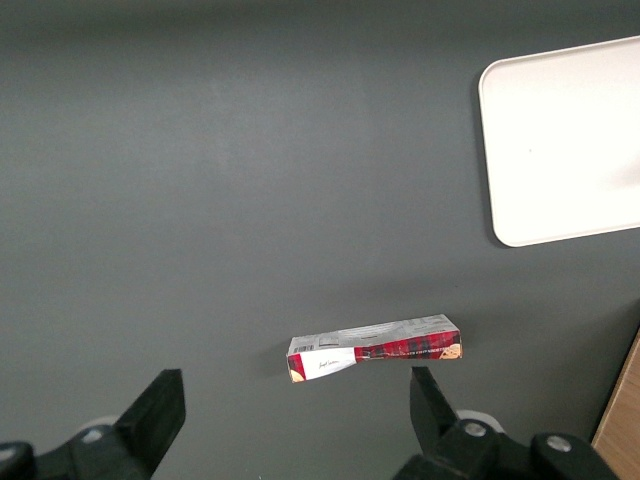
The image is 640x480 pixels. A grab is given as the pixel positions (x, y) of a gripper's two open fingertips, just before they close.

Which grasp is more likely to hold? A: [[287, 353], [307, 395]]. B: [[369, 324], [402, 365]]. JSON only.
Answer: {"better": "B", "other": "finger_hits_object"}

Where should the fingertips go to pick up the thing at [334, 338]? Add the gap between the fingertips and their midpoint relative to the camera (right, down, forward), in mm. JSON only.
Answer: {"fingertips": [[361, 323], [381, 367]], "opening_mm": 70, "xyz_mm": [67, 138, 532]}

